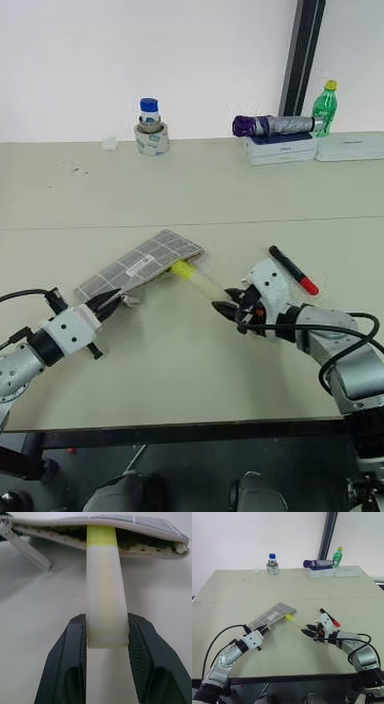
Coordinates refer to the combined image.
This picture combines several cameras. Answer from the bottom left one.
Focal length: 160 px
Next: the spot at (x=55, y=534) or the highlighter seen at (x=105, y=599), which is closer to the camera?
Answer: highlighter seen at (x=105, y=599)
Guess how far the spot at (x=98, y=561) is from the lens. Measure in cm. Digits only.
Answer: 10.5
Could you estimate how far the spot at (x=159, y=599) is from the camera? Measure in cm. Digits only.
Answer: 15.6
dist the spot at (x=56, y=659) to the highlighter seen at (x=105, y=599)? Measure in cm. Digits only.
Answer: 4.3
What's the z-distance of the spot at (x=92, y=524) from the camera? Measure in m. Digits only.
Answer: 0.123
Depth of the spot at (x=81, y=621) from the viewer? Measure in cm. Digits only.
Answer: 7.7
